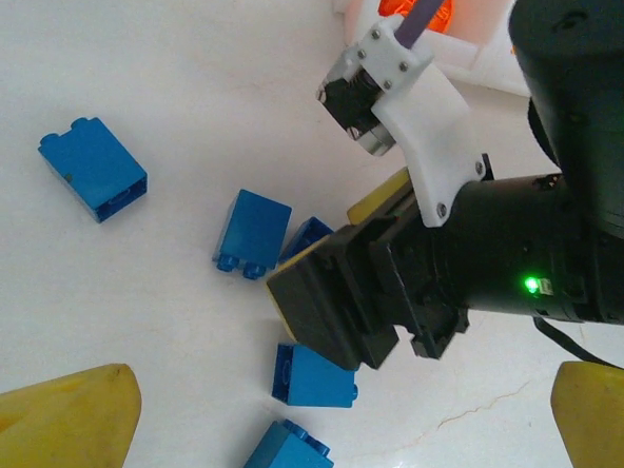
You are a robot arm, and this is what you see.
Q: Left/right offset of the blue lego @ column 313, row 375 with respect to the end effector? A rough figure will do.
A: left 16 mm
Q: What's the remaining forward stroke to the blue lego @ column 313, row 375?
(A) 100 mm (B) 442 mm (C) 929 mm (D) 211 mm
A: (A)
